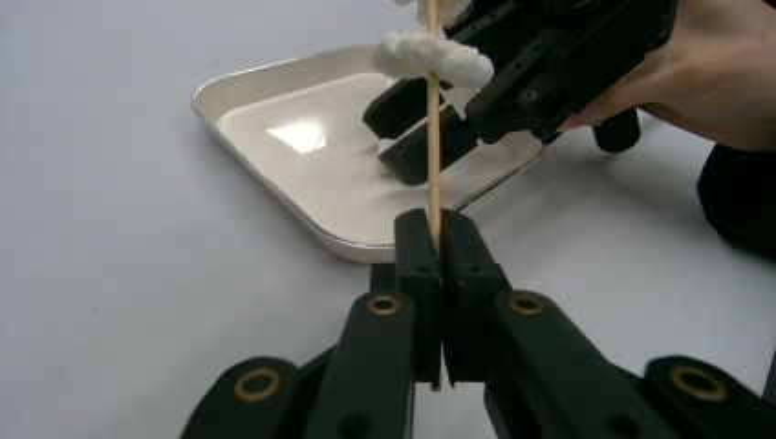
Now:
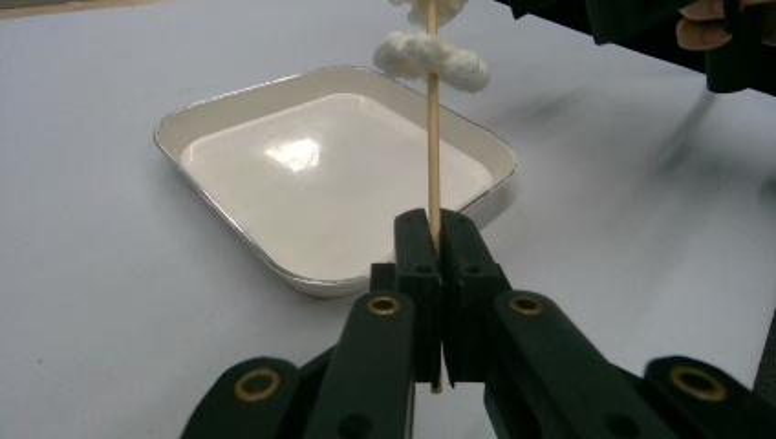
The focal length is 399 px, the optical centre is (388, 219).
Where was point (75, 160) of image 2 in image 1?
[115, 124]
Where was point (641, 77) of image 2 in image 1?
hidden
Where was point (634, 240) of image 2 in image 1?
[651, 225]
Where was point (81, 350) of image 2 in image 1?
[136, 300]
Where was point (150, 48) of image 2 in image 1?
[178, 19]
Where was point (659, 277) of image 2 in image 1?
[675, 260]
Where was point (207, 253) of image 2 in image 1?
[248, 217]
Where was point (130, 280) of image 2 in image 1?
[177, 239]
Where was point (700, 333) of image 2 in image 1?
[713, 313]
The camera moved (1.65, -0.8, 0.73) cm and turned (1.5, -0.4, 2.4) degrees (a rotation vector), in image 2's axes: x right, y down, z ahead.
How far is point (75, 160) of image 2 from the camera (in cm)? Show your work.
Match in image 1: (115, 124)
Lens distortion: small
With the camera's turn undone = (115, 124) rotated by (-1.5, 0.4, -2.4) degrees = (117, 147)
Shift in x = 117 - 75 = 42 px
Pixels from centre = 117 - 388 = -271 px
Depth = (focal length × move right - pixels from centre × move ahead) / shift = (399 × 1.65 - (-271) × 0.73) / 42 = (658.35 - (-197.83)) / 42 = 856.18 / 42 = 20.4 cm
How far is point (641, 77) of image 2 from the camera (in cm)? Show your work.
Match in image 1: hidden, so can't triangulate
Estimated depth ≈ 38.1 cm
